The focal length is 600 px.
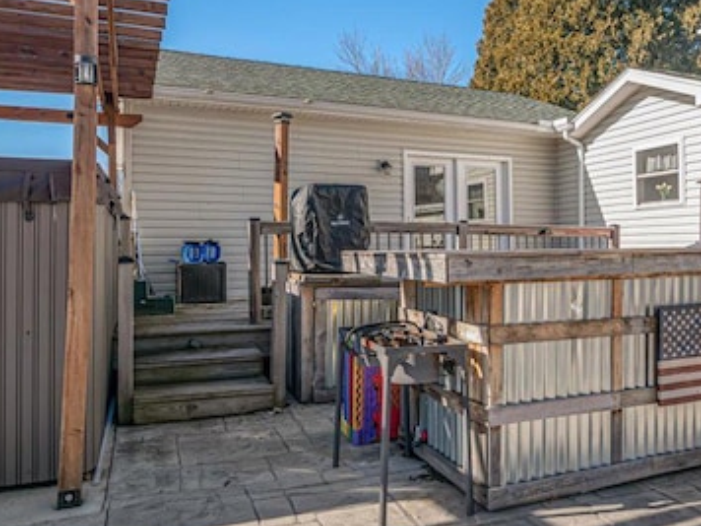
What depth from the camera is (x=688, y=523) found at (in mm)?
2654

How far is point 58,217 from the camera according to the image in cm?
353

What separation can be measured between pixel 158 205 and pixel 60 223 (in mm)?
4462

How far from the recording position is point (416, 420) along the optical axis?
12.4 feet

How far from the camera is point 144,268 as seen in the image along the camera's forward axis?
7871 millimetres

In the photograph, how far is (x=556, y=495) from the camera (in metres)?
2.98

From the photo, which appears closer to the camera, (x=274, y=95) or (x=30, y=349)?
(x=30, y=349)

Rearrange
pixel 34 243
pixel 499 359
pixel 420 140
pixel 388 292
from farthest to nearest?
1. pixel 420 140
2. pixel 388 292
3. pixel 34 243
4. pixel 499 359

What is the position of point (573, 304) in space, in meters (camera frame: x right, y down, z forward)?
(1.15, 0.21, 2.97)

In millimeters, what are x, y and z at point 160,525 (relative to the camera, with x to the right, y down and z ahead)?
(-865, 1218, 2988)

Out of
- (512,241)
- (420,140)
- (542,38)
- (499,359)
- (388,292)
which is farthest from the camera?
(542,38)

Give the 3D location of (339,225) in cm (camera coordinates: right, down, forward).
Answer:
(-7, -35, 551)

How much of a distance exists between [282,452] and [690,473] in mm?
2450

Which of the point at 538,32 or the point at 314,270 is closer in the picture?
the point at 314,270

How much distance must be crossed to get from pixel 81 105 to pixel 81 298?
96cm

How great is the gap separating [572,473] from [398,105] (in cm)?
701

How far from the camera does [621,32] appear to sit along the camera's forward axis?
56.7 ft

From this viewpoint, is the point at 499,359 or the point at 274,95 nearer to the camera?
the point at 499,359

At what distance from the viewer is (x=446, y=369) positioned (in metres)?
3.26

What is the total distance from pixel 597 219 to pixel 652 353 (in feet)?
21.1

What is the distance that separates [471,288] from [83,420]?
6.78 feet

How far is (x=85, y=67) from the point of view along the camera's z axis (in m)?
3.17

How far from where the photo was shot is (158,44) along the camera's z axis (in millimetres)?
5460
